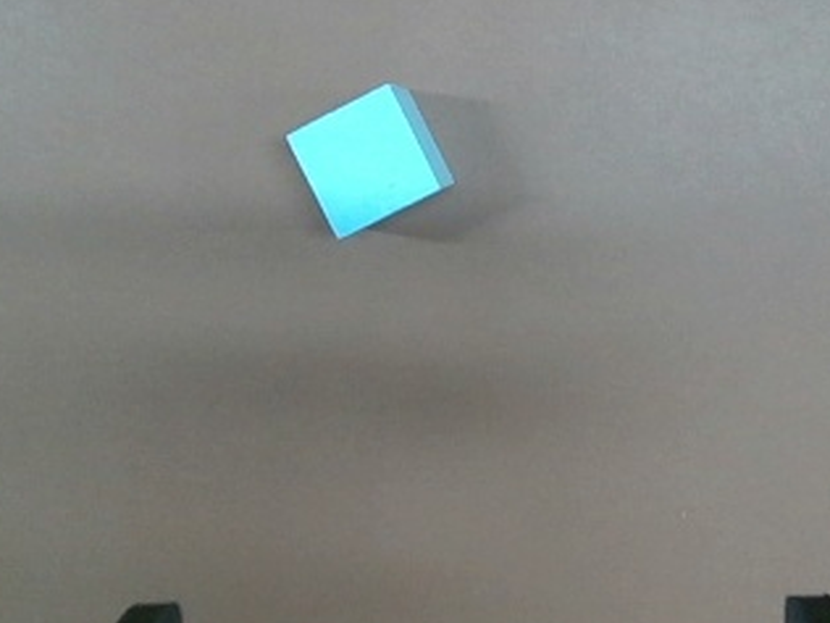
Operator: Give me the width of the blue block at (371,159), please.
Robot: 6.6 cm.
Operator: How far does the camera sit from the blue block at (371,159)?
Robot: 50.8 cm.
